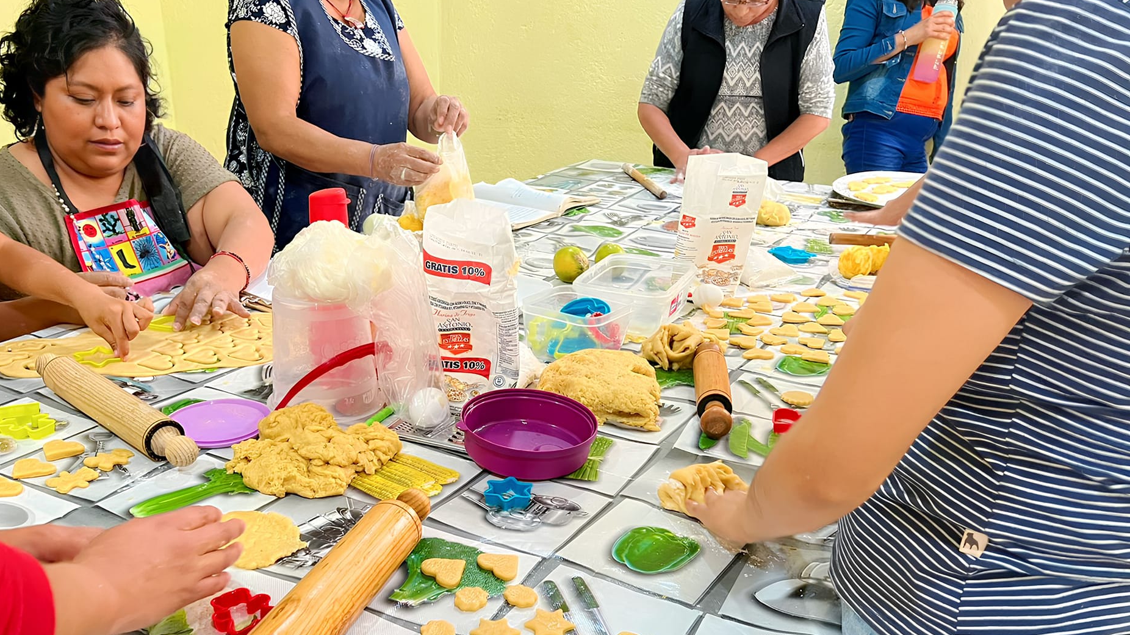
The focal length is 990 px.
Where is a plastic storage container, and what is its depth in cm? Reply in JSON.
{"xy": [640, 289], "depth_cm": 141.3}
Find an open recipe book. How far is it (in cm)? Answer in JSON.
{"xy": [529, 201], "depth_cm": 199.2}
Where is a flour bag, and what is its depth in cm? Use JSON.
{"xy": [473, 295], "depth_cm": 107.3}
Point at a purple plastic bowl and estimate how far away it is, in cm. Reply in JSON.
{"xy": [528, 434], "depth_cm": 109.0}
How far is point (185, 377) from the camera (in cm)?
123.3
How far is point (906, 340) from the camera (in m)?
0.647
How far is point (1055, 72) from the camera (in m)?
0.607
